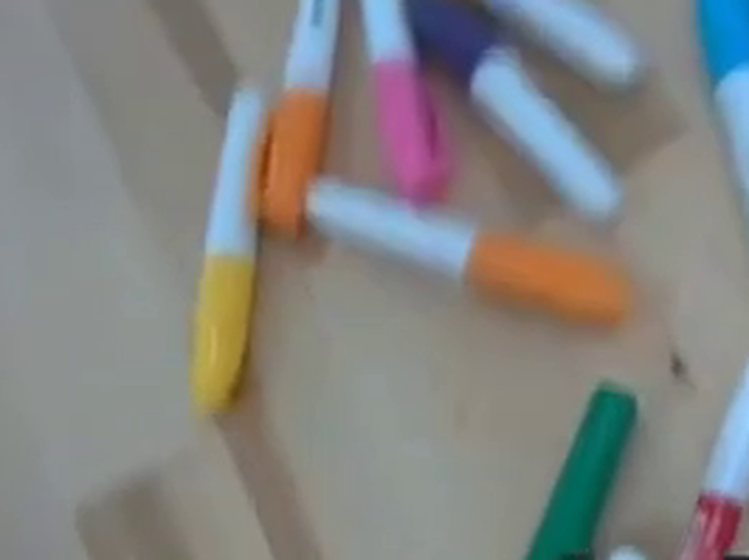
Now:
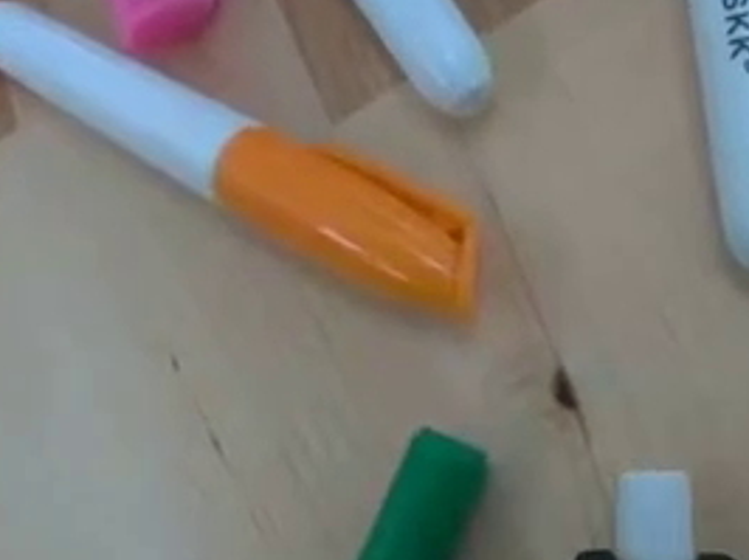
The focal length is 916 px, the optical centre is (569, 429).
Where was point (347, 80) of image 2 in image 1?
[538, 214]
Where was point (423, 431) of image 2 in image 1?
[600, 383]
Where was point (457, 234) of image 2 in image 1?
[609, 288]
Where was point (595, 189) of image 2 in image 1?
[686, 258]
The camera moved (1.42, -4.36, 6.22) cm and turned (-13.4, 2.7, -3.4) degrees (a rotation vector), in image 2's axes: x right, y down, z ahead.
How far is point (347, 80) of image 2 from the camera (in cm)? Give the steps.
Same point in image 1: (538, 214)
Lens distortion: small
Without the rotation = (538, 214) rotated by (13.4, -2.7, 3.4) degrees = (511, -34)
Shift in x = 511 − 347 = 164 px
Pixels from centre = 511 − 569 = -58 px
Depth = (focal length × move right − pixels from centre × move ahead) / shift = (916 × 1.42 − (-58) × 6.22) / 164 = (1300.72 − (-360.76)) / 164 = 1661.48 / 164 = 10.1 cm
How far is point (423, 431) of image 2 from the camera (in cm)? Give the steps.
Same point in image 1: (600, 383)
Lens distortion: small
Without the rotation = (600, 383) rotated by (13.4, -2.7, 3.4) degrees = (566, 162)
Shift in y = 162 − 431 = -269 px
Pixels from centre = 162 − 429 = -267 px
Depth = (focal length × move down − pixels from centre × move ahead) / shift = (916 × (-4.36) − (-267) × 6.22) / (-269) = (-3993.76 − (-1660.74)) / (-269) = -2333.02 / (-269) = 8.7 cm
